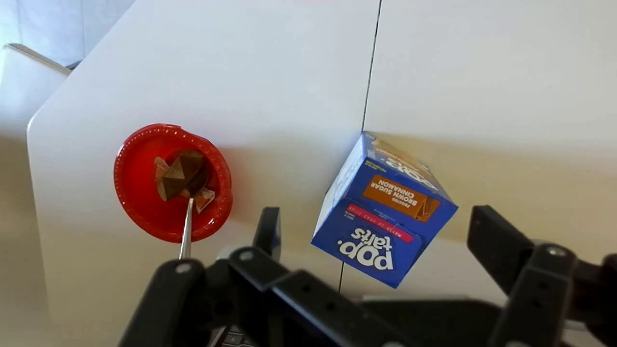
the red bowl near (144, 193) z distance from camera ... 0.457 meters
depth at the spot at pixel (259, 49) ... 0.415 meters
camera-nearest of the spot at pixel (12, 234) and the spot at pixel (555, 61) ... the spot at pixel (555, 61)
